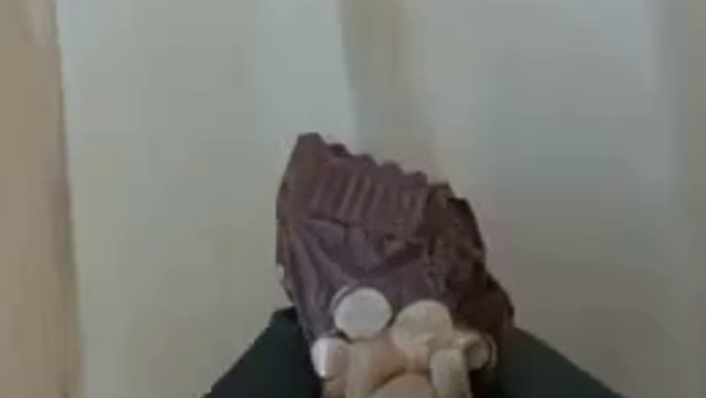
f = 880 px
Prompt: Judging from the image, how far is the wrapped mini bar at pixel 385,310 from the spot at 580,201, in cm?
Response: It's about 5.7 centimeters.

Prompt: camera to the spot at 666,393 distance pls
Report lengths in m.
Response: About 0.129 meters.

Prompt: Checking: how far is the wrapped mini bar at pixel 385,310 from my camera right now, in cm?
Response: Around 8.3 centimeters.

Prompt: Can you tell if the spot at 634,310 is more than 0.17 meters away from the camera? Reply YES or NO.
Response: NO

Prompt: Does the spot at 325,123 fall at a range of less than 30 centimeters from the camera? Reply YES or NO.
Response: YES

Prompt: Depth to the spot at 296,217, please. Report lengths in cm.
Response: It's 9.0 centimeters away.

